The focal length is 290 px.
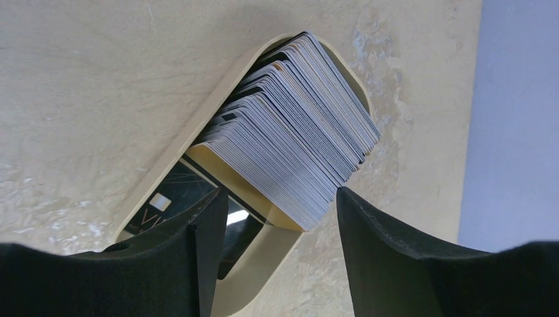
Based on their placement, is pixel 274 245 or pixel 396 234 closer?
pixel 396 234

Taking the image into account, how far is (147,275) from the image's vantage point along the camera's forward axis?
0.062m

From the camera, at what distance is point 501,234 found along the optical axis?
33.6 cm

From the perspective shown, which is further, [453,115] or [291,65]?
[453,115]

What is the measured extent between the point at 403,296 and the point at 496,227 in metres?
0.357

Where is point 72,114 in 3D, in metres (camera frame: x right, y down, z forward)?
(-0.121, -0.028, 0.161)

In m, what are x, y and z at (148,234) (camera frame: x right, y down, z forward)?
(-0.041, 0.021, 0.086)

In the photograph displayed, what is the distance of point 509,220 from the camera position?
0.326 metres

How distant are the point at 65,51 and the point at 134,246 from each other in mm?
139

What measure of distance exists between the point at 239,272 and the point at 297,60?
6.05 inches

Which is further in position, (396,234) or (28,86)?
(28,86)

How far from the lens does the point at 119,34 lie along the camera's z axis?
162 millimetres

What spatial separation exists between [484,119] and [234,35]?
11.72 inches

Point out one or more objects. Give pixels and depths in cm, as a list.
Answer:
- tan tray (264, 277): 19.8 cm
- credit cards (296, 125): 16.0 cm
- black card (165, 198): 18.6 cm

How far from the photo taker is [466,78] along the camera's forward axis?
0.301 metres

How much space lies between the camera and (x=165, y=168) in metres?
0.156

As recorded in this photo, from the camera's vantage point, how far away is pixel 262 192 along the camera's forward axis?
161 millimetres

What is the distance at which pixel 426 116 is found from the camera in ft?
0.943
